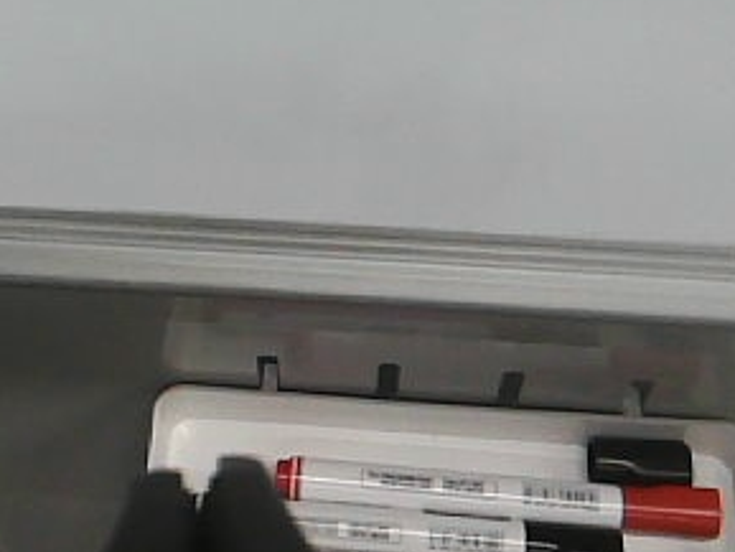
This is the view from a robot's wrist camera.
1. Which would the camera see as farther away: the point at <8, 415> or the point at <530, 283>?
the point at <8, 415>
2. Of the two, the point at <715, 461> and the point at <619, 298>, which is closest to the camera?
the point at <619, 298>
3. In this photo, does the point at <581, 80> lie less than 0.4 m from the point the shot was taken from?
yep
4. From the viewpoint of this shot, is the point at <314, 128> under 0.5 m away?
yep
